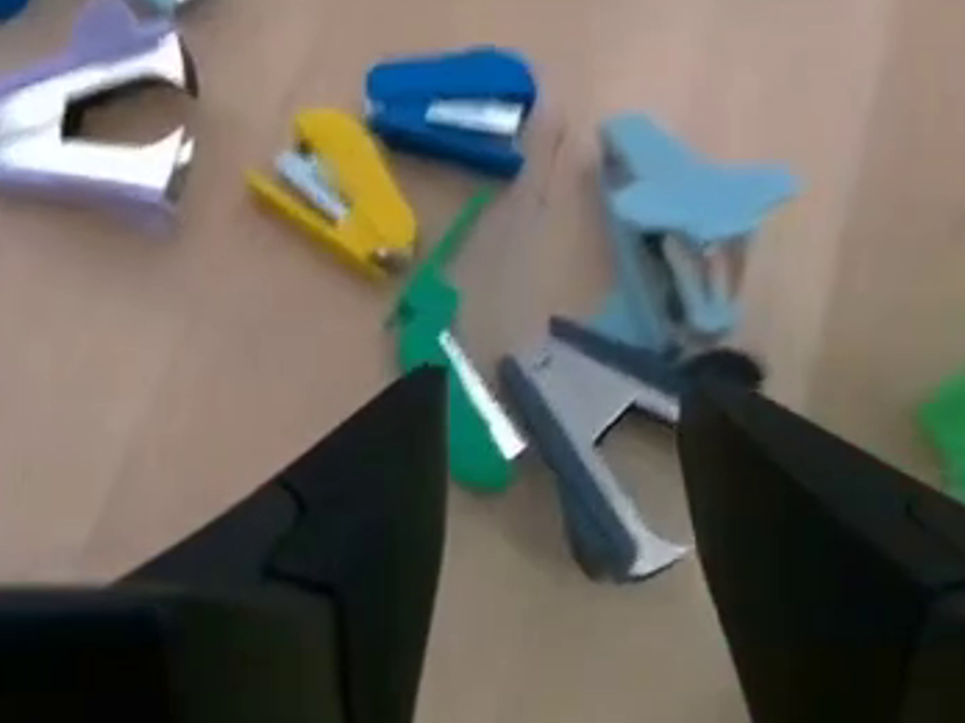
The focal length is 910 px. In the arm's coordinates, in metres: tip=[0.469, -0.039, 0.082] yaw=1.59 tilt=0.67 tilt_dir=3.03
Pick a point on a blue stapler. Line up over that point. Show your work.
Blue stapler: at (451, 109)
Where the gripper would land: (502, 465)
Offset right in the image ≈ -0.012 m
Offset up in the image ≈ 0.078 m
Image right, in the arm's axes = (cos(yaw), sin(yaw)) = (cos(1.59), sin(1.59)) = (-0.019, 1.000)
Image up, in the arm's axes = (-sin(yaw), cos(yaw)) = (-1.000, -0.019)
Move = offset right · image right + offset up · image up = -0.012 · (-0.019, 1.000) + 0.078 · (-1.000, -0.019) = (-0.078, -0.013) m
New position = tip + move = (0.469, -0.039) + (-0.078, -0.013) = (0.391, -0.052) m
Distance to move = √((-0.078)² + (-0.013)²) = 0.079 m
Already lined up (within 0.02 m)? 0.079 ≥ 0.02, so no
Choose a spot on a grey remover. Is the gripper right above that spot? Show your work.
Grey remover: at (577, 399)
Where the gripper would land: (502, 465)
Offset right in the image ≈ 0.015 m
Offset up in the image ≈ 0.015 m
Image right, in the arm's axes = (cos(yaw), sin(yaw)) = (cos(1.59), sin(1.59)) = (-0.019, 1.000)
Image up, in the arm's axes = (-sin(yaw), cos(yaw)) = (-1.000, -0.019)
Move = offset right · image right + offset up · image up = 0.015 · (-0.019, 1.000) + 0.015 · (-1.000, -0.019) = (-0.015, 0.015) m
New position = tip + move = (0.469, -0.039) + (-0.015, 0.015) = (0.454, -0.024) m
Distance to move = √((-0.015)² + 0.015²) = 0.021 m
Lined up (within 0.02 m)? 0.021 ≥ 0.02, so no
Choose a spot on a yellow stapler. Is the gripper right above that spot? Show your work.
Yellow stapler: at (335, 198)
Where the gripper would land: (502, 465)
Offset right in the image ≈ -0.037 m
Offset up in the image ≈ 0.057 m
Image right, in the arm's axes = (cos(yaw), sin(yaw)) = (cos(1.59), sin(1.59)) = (-0.019, 1.000)
Image up, in the arm's axes = (-sin(yaw), cos(yaw)) = (-1.000, -0.019)
Move = offset right · image right + offset up · image up = -0.037 · (-0.019, 1.000) + 0.057 · (-1.000, -0.019) = (-0.056, -0.038) m
New position = tip + move = (0.469, -0.039) + (-0.056, -0.038) = (0.413, -0.077) m
Distance to move = √((-0.056)² + (-0.038)²) = 0.068 m
Lined up (within 0.02 m)? 0.068 ≥ 0.02, so no
